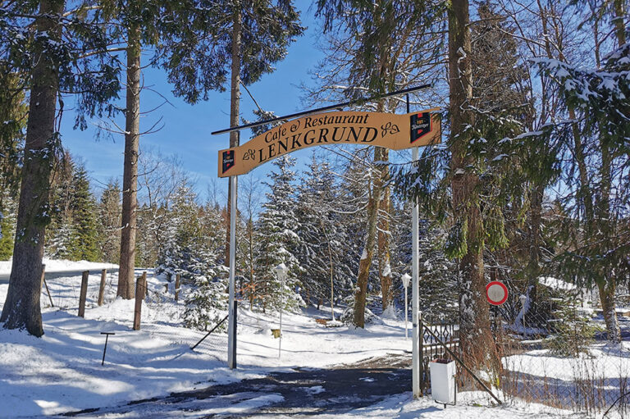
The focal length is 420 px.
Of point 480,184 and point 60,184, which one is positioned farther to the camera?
point 60,184

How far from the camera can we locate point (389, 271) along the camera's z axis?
19516mm

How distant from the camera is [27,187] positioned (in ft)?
29.5

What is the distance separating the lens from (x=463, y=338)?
7.32 metres

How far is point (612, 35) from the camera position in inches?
198

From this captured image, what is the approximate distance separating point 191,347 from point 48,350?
3270 millimetres

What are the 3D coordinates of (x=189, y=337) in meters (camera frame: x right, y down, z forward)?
(-3.42, 3.48, 11.54)

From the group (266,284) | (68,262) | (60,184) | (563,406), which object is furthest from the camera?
(68,262)

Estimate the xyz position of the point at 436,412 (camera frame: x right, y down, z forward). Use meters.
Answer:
(1.68, 2.81, 5.86)

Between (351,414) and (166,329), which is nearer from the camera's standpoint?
(351,414)

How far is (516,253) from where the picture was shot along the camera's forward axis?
15180 millimetres

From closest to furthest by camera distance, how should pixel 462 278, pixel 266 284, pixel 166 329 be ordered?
1. pixel 462 278
2. pixel 166 329
3. pixel 266 284

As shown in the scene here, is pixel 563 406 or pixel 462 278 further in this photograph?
pixel 462 278

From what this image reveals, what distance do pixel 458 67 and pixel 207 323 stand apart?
407 inches

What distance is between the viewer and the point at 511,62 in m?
10.7

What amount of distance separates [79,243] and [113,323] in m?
32.8

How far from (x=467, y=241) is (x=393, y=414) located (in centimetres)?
310

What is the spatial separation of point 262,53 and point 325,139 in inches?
395

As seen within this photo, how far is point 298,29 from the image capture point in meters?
16.8

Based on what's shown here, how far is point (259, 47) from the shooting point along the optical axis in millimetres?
16734

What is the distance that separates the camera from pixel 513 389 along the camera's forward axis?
6359 millimetres

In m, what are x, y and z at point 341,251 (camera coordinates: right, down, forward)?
(1.92, 3.02, 30.59)

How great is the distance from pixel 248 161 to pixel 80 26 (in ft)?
14.7
